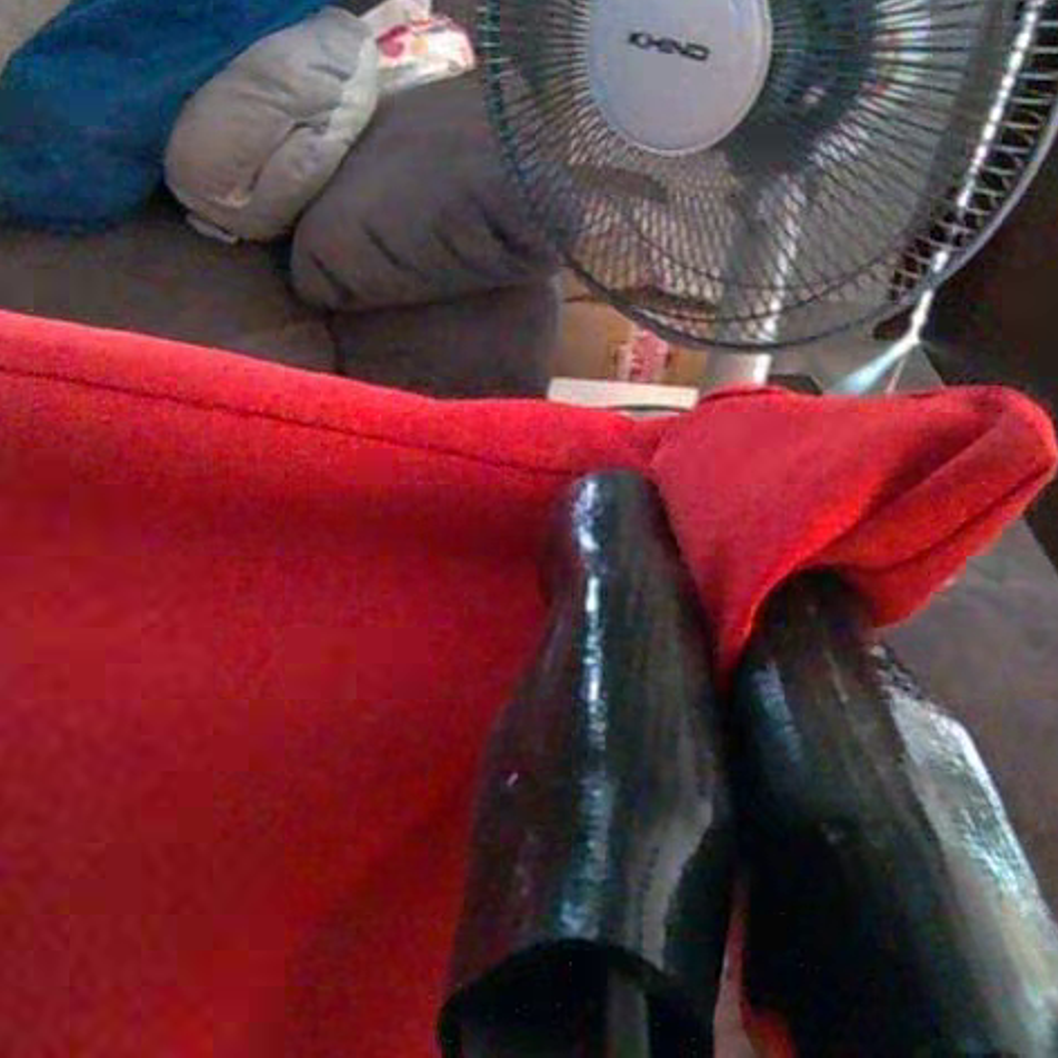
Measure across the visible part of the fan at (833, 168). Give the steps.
Real span ≈ 29.4 cm
Edges: (509, 168), (1036, 168)
Span in the image = 1036 − 509 = 527 px
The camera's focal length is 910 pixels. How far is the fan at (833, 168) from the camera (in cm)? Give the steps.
Depth = focal length × real span ÷ span in the image = 910 × 29.4 ÷ 527 = 50.8 cm
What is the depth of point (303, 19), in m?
0.817
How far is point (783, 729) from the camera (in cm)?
6.1
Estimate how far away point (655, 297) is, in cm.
55.8
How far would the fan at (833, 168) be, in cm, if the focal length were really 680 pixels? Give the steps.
Depth = focal length × real span ÷ span in the image = 680 × 29.4 ÷ 527 = 37.9 cm
